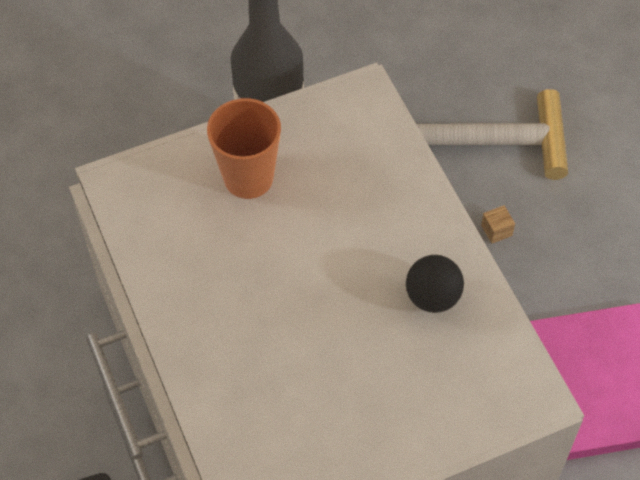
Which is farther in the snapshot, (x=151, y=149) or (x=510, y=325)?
(x=151, y=149)

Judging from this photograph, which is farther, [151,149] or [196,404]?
[151,149]

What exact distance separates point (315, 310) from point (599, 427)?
13.89 inches

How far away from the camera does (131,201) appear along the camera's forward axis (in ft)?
4.133

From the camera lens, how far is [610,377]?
1.386 m

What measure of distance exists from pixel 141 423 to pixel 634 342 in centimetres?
52.4

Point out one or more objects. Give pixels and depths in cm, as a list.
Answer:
- hammer [513, 134]: 154.2 cm
- block [498, 224]: 147.6 cm

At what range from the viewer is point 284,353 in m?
1.178

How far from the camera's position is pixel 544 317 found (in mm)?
1446

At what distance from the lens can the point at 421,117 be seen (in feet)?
5.195

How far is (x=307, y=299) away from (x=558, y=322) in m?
0.342

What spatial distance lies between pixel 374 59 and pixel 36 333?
1.726 ft

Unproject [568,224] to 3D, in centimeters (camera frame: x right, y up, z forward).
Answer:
(28.0, 1.7, 150.6)

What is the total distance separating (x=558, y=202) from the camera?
59.90 inches

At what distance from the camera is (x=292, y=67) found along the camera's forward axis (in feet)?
4.516

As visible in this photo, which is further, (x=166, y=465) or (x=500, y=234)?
(x=500, y=234)

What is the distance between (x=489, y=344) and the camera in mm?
1181

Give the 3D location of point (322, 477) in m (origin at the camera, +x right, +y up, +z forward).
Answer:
(0.002, -0.199, 1.119)
